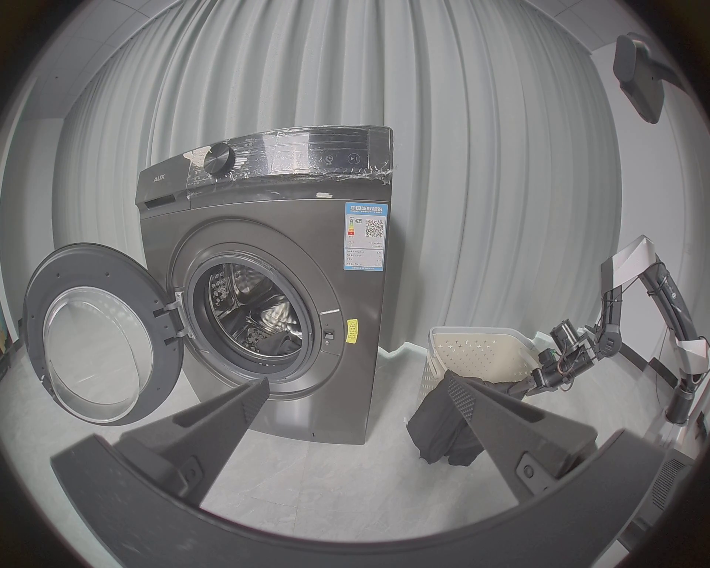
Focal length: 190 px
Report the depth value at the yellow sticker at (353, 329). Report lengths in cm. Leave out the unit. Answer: 36.1
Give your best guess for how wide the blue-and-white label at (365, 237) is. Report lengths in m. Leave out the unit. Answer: 0.065
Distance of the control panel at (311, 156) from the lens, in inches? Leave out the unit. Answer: 10.2
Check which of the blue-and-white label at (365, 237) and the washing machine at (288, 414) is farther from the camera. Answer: washing machine
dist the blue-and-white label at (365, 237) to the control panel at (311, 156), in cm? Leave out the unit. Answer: 15.4
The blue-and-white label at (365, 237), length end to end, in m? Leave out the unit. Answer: 0.109
